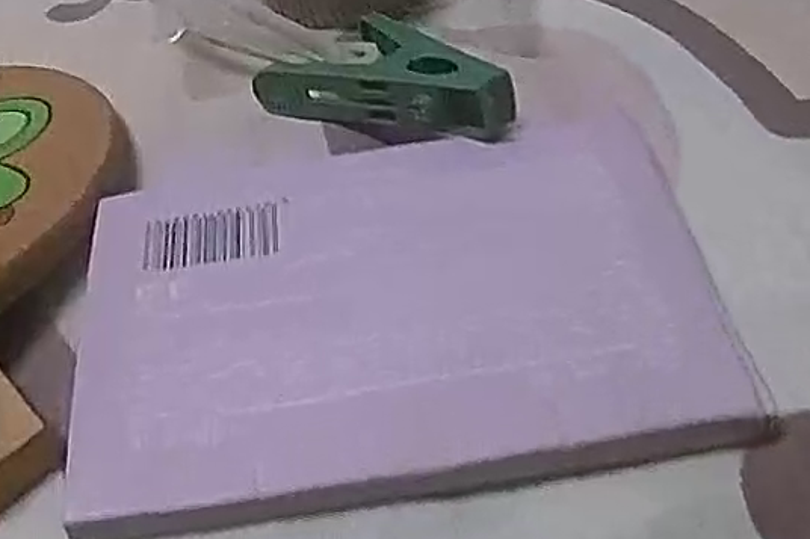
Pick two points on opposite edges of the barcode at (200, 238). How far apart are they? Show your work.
True span ≈ 2.2 cm
Endpoints: (144, 247), (278, 227)
Span in pixels = sqrt((278 - 144)^2 + (247 - 227)^2) = 135 px
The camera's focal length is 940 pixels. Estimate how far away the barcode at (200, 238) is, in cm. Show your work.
Depth = focal length * true span / span in pixels = 940 * 2.2 / 135 = 15.3 cm
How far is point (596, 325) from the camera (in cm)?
13.0
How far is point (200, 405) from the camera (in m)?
0.124
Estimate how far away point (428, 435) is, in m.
0.120
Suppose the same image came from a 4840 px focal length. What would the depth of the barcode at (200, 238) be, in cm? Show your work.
Depth = focal length * true span / span in pixels = 4840 * 2.2 / 135 = 78.9 cm
